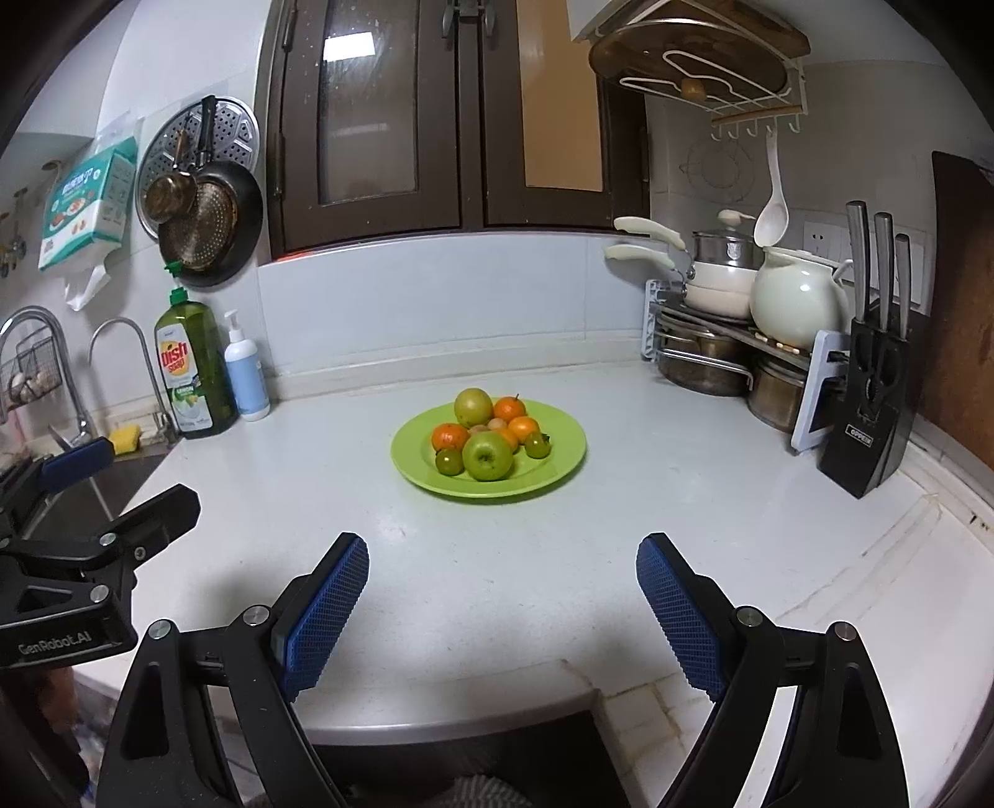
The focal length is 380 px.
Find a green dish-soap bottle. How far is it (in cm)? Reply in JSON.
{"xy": [187, 340], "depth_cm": 42.7}
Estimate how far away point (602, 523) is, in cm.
32.9
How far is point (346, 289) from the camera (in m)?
0.580
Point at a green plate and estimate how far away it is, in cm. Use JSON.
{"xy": [412, 452], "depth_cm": 41.9}
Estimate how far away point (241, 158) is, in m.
0.412
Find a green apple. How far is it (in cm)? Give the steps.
Position in the image: (488, 459)
Edges: (478, 433), (496, 480)
Apparent size = sqrt((496 - 478)**2 + (480 - 433)**2) = 50 px
Physical size ~ 4.8 cm
Distance = focal length * physical size / apparent size = 380 * 4.8 / 50 = 36.5 cm
